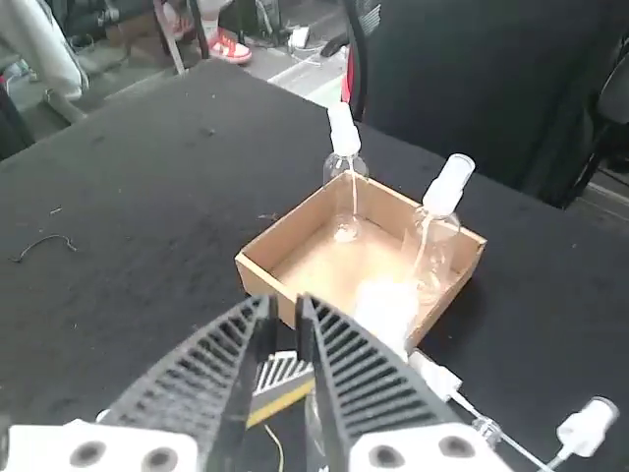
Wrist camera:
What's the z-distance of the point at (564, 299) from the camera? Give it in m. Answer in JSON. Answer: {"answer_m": 0.373}
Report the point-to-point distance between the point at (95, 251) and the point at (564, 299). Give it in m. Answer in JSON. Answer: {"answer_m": 0.438}
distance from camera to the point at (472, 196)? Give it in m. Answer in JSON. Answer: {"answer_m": 0.457}
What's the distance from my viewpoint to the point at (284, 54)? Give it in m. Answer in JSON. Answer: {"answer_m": 2.123}
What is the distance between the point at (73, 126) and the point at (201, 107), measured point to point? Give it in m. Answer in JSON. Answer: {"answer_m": 0.175}
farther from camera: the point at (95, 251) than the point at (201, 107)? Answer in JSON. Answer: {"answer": false}
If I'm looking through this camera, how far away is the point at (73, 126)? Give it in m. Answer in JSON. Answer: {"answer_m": 0.603}
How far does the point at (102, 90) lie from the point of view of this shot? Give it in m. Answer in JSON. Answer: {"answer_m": 2.034}
